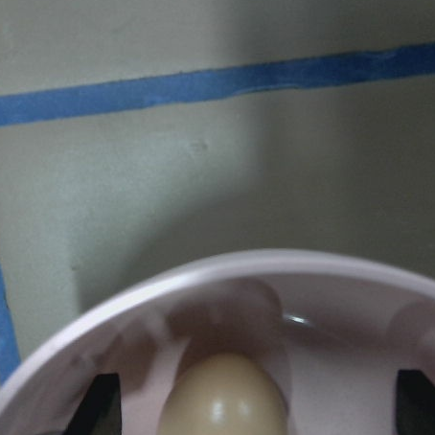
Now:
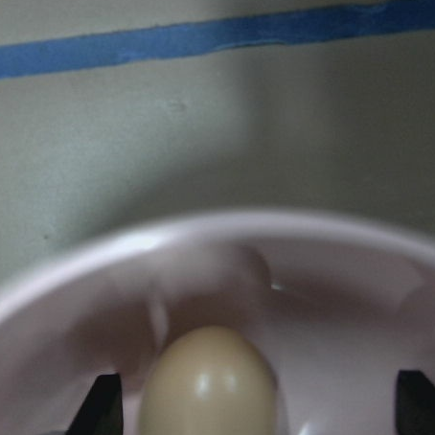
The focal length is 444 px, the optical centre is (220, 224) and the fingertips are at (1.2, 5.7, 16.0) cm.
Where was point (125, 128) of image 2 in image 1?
[149, 167]
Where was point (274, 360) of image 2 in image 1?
[285, 385]
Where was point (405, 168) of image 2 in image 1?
[416, 202]
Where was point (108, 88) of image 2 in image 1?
[135, 130]
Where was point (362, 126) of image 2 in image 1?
[374, 163]
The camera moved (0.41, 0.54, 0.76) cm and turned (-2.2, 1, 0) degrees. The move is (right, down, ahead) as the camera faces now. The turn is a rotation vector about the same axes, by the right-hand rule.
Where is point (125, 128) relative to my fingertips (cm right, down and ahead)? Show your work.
Match in image 1: (149, 167)
Lens distortion: small
Corrected for the turn = (149, 167) rotated by (2.2, -1, 0) degrees = (141, 149)
Shift in y = 149 - 128 = 21 px
Pixels from centre = 149 - 224 = -75 px
Depth = (focal length * move down - pixels from centre * move ahead) / shift = (444 * 0.54 - (-75) * 0.76) / 21 = (239.76 - (-57)) / 21 = 296.76 / 21 = 14.1 cm
Right of the camera = (x - centre x) * depth / focal length = (125 - 220) * 14.1 / 444 = -3.0 cm
Down from the camera = (y - centre y) * depth / focal length = (128 - 224) * 14.1 / 444 = -3.0 cm
Offset = (right, down, depth) - fingertips = (-3.0, -3.0, 14.1) - (1.2, 5.7, 16.0) = (-4.2, -8.7, -1.9) cm
Between the fingers? no
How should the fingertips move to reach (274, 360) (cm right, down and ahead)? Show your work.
Match in image 1: (285, 385)
Lens distortion: small
Corrected for the turn = (285, 385) rotated by (2.2, -1, 0) degrees = (276, 366)
Shift in y = 366 - 360 = 6 px, too small to triangulate
Depth by eye: about 15.7 cm
Right of the camera = (x - centre x) * depth / focal length = (274 - 220) * 15.7 / 444 = 1.9 cm
Down from the camera = (y - centre y) * depth / focal length = (360 - 224) * 15.7 / 444 = 4.8 cm
Offset = (right, down, depth) - fingertips = (1.9, 4.8, 15.7) - (1.2, 5.7, 16.0) = (0.7, -0.9, -0.3) cm
Between the fingers? yes
